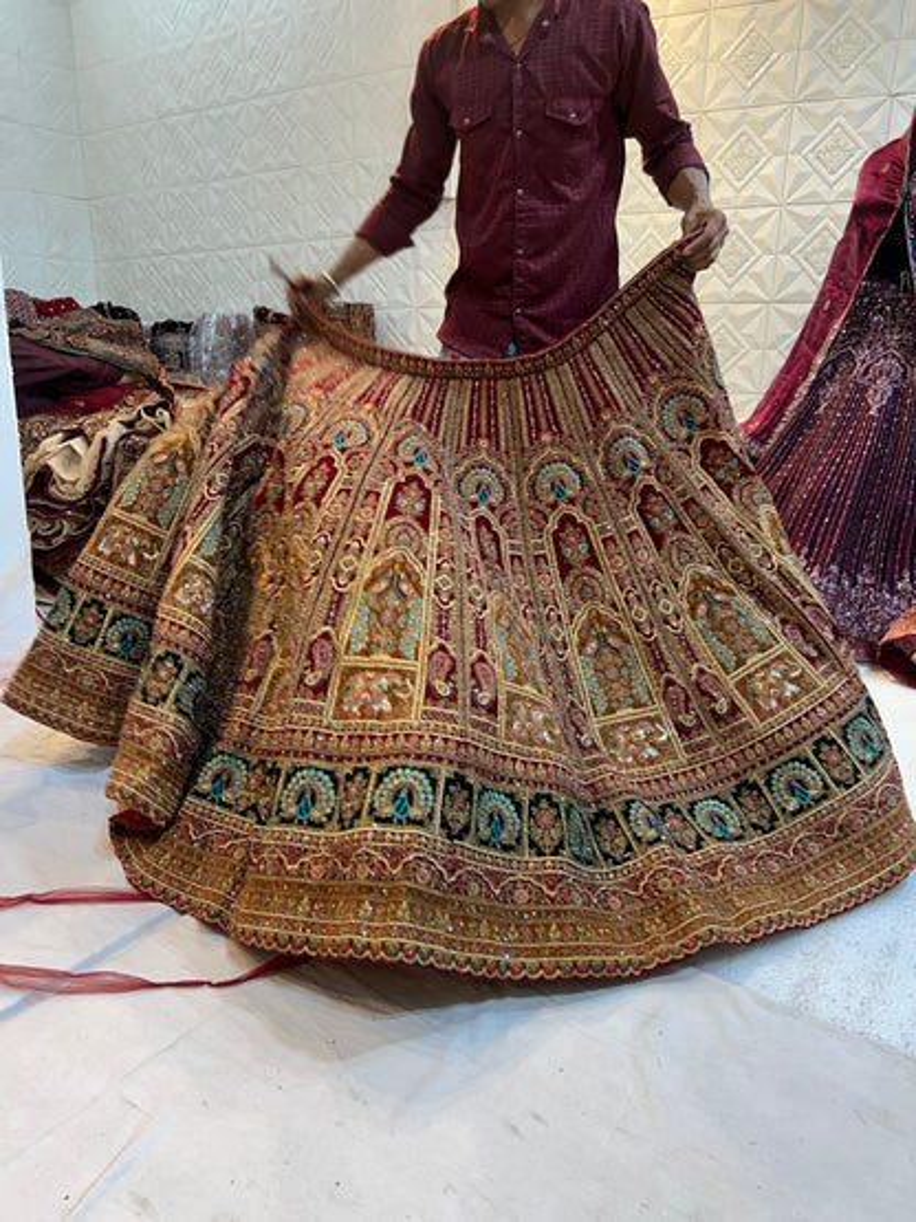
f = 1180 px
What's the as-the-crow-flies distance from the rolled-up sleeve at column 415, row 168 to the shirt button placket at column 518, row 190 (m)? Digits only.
0.3
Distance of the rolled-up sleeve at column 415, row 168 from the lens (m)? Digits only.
2.5
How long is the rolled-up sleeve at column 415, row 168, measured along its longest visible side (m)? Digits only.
0.4
